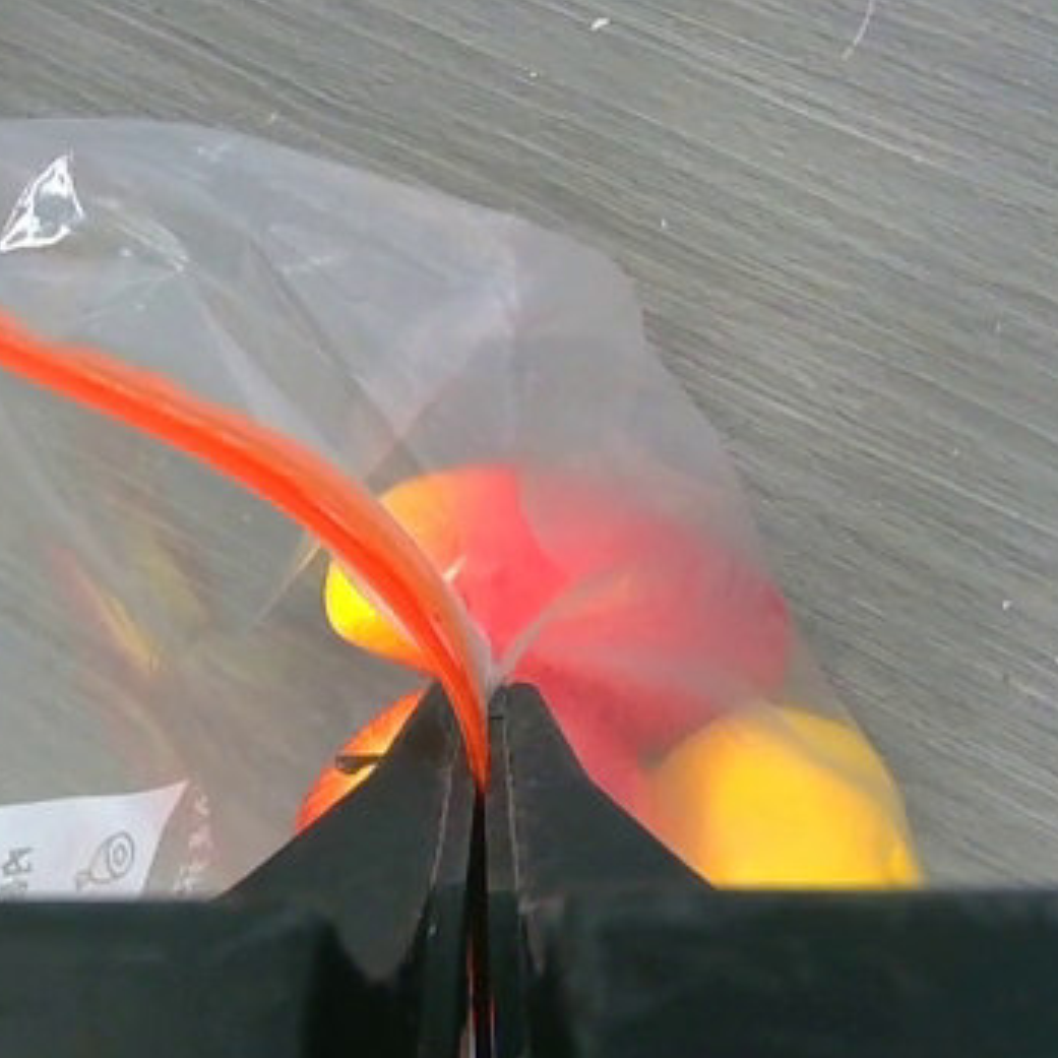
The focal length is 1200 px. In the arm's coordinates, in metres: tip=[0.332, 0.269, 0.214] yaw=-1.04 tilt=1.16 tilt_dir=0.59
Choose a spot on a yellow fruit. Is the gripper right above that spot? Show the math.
Yellow fruit: pixel (809, 775)
Spot straight below the gripper: (578, 818)
Offset right in the picture ~ 0.062 m
Offset up in the picture ~ 0.009 m
Picture right, in the arm's axes = (cos(yaw), sin(yaw)) = (cos(-1.04), sin(-1.04)) = (0.506, -0.862)
Picture up, in the arm's axes = (-sin(yaw), cos(yaw)) = (0.862, 0.506)
Move = offset right * picture right + offset up * picture up = 0.062 * (0.506, -0.862) + 0.009 * (0.862, 0.506) = (0.039, -0.049) m
New position = tip + move = (0.332, 0.269) + (0.039, -0.049) = (0.371, 0.220) m
Length of the move = sqrt(0.039**2 + (-0.049)**2) = 0.063 m
Lined up (within 0.02 m)? 0.063 >= 0.02, so no
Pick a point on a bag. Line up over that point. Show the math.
Bag: pixel (32, 669)
Spot straight below the gripper: (578, 818)
Offset right in the picture ~ -0.167 m
Offset up in the picture ~ 0.046 m
Picture right, in the arm's axes = (cos(yaw), sin(yaw)) = (cos(-1.04), sin(-1.04)) = (0.506, -0.862)
Picture up, in the arm's axes = (-sin(yaw), cos(yaw)) = (0.862, 0.506)
Move = offset right * picture right + offset up * picture up = -0.167 * (0.506, -0.862) + 0.046 * (0.862, 0.506) = (-0.045, 0.167) m
New position = tip + move = (0.332, 0.269) + (-0.045, 0.167) = (0.287, 0.436) m
Length of the move = sqrt((-0.045)**2 + 0.167**2) = 0.173 m
Lined up already (within 0.02 m)? 0.173 >= 0.02, so no
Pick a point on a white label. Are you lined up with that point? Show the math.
White label: pixel (65, 846)
Spot straight below the gripper: (578, 818)
Offset right in the picture ~ -0.151 m
Offset up in the picture ~ -0.008 m
Picture right, in the arm's axes = (cos(yaw), sin(yaw)) = (cos(-1.04), sin(-1.04)) = (0.506, -0.862)
Picture up, in the arm's axes = (-sin(yaw), cos(yaw)) = (0.862, 0.506)
Move = offset right * picture right + offset up * picture up = -0.151 * (0.506, -0.862) + (-0.008) * (0.862, 0.506) = (-0.083, 0.126) m
New position = tip + move = (0.332, 0.269) + (-0.083, 0.126) = (0.249, 0.395) m
Length of the move = sqrt((-0.083)**2 + 0.126**2) = 0.151 m
Lined up (within 0.02 m)? 0.151 >= 0.02, so no
